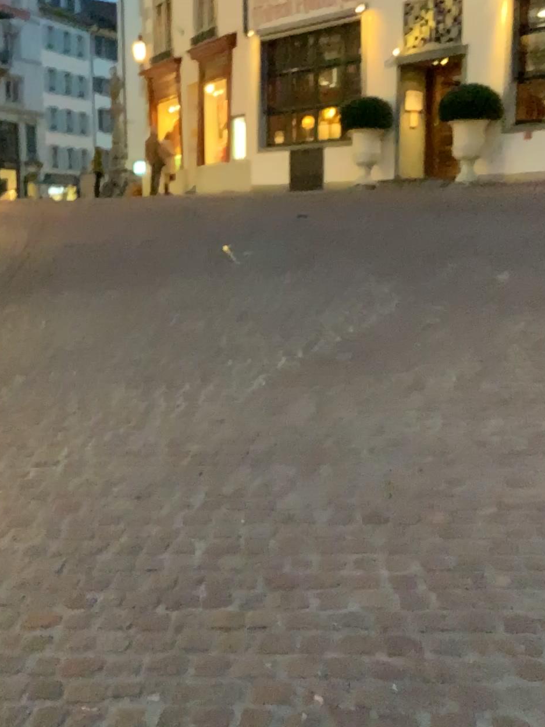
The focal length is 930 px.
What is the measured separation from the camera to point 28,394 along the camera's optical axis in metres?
4.74

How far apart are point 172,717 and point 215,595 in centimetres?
59

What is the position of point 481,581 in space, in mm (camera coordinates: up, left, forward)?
(-622, -596, 2673)

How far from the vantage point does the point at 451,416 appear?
4.11m

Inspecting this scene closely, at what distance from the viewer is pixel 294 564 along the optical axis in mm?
2842

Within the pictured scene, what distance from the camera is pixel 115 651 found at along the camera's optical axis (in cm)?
241

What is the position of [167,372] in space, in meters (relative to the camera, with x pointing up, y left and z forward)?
(-0.05, 0.56, 4.98)

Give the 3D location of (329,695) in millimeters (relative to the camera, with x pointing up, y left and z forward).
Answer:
(-763, -130, 2168)

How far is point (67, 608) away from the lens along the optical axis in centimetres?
264

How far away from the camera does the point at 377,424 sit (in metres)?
4.04

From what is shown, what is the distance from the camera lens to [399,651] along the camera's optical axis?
7.67 feet

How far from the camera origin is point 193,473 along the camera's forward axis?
3.62 m

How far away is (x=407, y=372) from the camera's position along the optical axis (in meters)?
4.79
